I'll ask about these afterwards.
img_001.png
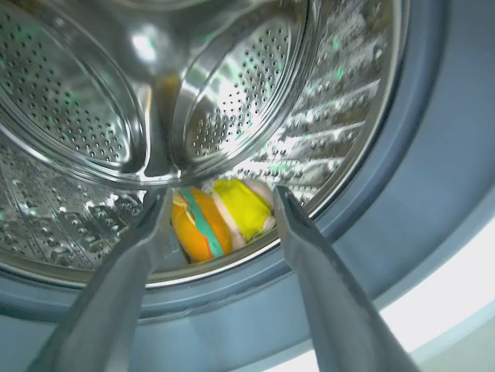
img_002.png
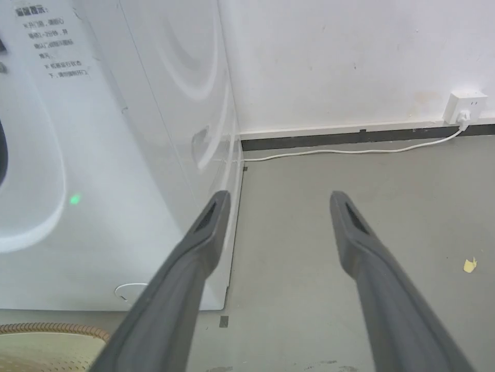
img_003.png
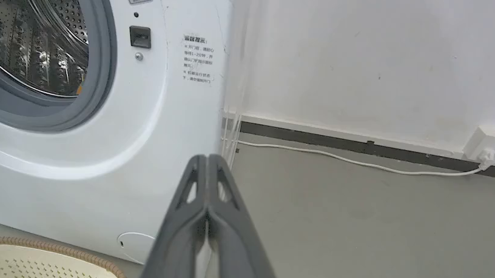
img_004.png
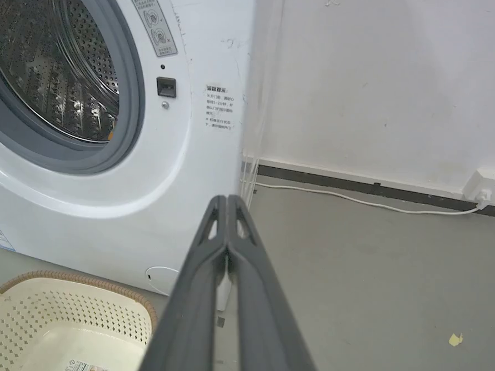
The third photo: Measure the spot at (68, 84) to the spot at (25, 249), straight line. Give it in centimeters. 29.5
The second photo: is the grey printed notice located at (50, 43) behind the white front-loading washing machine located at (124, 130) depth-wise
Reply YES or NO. NO
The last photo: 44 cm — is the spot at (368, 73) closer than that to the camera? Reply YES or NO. NO
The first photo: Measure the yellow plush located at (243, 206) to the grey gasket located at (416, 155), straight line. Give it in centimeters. 23.7
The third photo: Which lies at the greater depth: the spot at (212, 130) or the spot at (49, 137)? spot at (49, 137)
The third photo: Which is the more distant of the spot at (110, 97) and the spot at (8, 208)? spot at (8, 208)
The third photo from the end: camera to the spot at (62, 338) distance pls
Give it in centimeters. 37.1
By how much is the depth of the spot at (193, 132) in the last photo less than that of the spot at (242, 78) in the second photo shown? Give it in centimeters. 38.9
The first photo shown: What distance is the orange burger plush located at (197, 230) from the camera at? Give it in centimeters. 32.9
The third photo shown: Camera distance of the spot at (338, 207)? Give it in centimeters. 81.3
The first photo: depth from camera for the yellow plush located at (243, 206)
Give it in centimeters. 36.3
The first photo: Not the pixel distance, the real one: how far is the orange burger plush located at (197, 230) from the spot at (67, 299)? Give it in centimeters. 16.4
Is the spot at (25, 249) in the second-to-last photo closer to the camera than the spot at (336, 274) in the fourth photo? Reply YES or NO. YES
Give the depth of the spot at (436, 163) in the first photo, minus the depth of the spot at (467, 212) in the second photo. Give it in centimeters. -42.0
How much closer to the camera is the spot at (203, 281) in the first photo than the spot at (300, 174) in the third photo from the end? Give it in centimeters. 50.7
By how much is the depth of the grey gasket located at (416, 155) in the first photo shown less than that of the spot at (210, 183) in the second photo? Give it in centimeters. 27.7
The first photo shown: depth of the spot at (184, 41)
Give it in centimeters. 37.9
